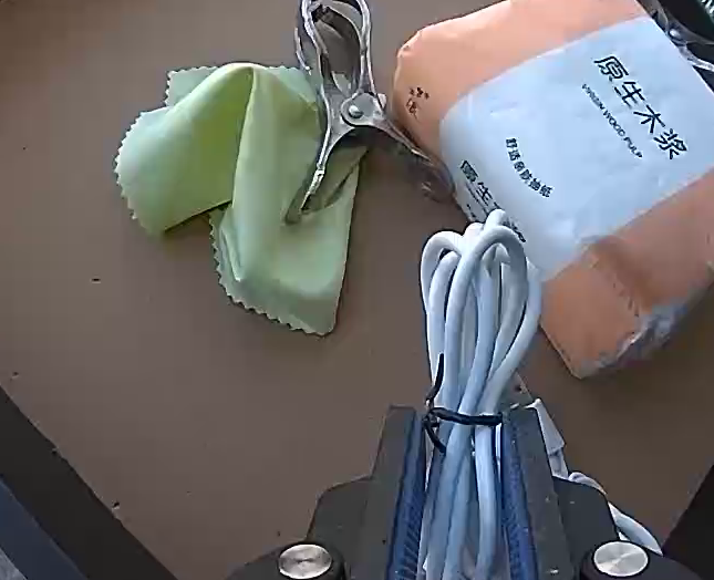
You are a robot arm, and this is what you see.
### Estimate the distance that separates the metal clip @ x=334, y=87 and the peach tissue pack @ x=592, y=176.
3.4 inches

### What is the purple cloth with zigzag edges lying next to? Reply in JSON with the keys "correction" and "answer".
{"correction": "The cloth with zigzag edges is light green, not purple.", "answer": "It is lying next to a metal clip."}

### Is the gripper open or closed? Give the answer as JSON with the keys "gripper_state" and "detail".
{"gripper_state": "closed", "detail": "The jaws are closed around an object, so they do not touch each other."}

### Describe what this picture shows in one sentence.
A gripper holds a bundled white cable over a brown surface where a light green cloth, a metal clip and a peach and white tissue pack are lying.

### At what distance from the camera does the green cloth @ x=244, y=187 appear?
7.3 inches

